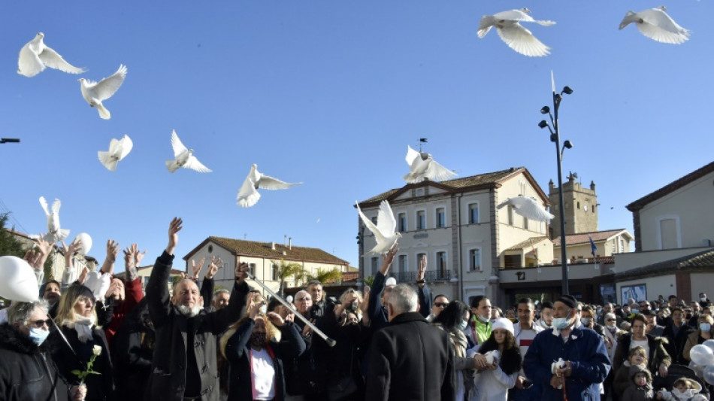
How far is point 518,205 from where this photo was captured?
9203 mm

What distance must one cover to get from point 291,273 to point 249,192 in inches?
1843

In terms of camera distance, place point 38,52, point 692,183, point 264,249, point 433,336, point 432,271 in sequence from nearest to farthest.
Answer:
point 433,336 < point 38,52 < point 692,183 < point 432,271 < point 264,249

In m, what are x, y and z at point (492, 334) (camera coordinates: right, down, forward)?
(1.25, 1.23, 5.98)

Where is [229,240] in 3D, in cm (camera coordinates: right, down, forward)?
(-1137, 355, 5794)

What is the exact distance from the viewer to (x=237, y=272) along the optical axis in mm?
4578

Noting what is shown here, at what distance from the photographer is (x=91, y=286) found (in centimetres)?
564

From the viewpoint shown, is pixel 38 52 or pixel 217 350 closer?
pixel 217 350

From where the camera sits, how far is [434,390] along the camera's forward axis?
172 inches

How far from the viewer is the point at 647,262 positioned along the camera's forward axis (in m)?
28.5

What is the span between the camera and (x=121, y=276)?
256 inches

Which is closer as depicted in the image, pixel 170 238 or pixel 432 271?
pixel 170 238

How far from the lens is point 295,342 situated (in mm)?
5199

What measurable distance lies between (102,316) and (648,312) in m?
8.56

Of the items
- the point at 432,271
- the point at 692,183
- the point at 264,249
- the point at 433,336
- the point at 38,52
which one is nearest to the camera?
the point at 433,336

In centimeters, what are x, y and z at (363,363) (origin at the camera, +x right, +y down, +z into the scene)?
(5, 134, 536)

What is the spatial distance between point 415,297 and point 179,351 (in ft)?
5.46

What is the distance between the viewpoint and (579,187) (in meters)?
75.5

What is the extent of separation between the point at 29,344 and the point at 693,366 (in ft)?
25.9

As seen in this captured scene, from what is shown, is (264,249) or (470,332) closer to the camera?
(470,332)

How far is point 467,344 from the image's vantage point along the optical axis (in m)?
5.96

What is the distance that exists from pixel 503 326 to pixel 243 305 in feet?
8.27

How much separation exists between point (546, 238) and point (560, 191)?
3109 centimetres
